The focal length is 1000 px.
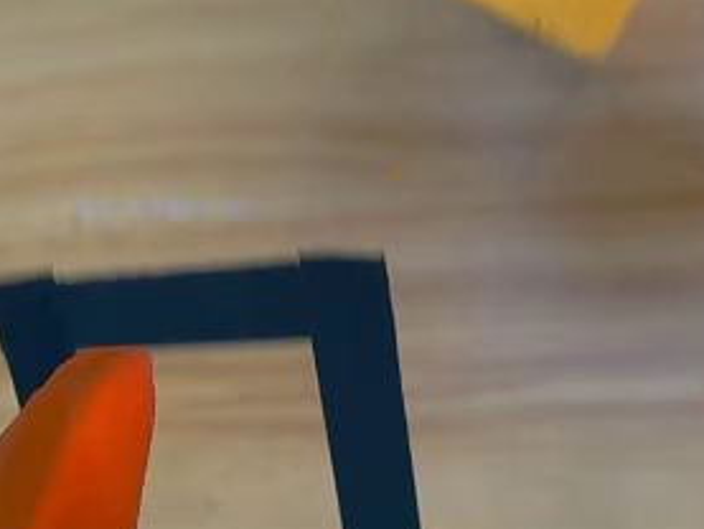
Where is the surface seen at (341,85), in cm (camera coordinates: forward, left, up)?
(21.0, 0.2, 3.7)

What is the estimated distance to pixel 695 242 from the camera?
0.200 meters

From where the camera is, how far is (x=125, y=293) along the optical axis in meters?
0.239

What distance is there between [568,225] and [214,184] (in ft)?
0.256

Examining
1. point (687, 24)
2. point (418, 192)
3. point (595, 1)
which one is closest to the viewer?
point (595, 1)

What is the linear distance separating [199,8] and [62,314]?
0.082 metres

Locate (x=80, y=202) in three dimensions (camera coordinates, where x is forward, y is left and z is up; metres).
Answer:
(0.235, 0.063, 0.014)

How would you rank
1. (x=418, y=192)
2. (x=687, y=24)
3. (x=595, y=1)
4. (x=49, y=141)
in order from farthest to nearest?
1. (x=49, y=141)
2. (x=418, y=192)
3. (x=687, y=24)
4. (x=595, y=1)

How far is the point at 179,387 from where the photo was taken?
243mm

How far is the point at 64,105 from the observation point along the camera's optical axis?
0.229 metres

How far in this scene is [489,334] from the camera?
8.56 inches

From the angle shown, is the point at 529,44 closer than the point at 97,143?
Yes

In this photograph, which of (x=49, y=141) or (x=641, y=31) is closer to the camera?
(x=641, y=31)

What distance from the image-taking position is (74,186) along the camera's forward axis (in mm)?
234

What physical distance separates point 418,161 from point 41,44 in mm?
88

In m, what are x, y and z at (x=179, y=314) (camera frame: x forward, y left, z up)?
(0.237, 0.040, -0.012)

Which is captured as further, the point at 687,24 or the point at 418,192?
the point at 418,192

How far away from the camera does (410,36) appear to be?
0.203 m

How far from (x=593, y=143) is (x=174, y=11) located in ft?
0.302

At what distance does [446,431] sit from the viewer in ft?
0.745

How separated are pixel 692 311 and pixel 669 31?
0.186 ft

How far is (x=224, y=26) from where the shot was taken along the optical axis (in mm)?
213

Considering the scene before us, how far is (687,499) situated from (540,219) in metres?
0.072
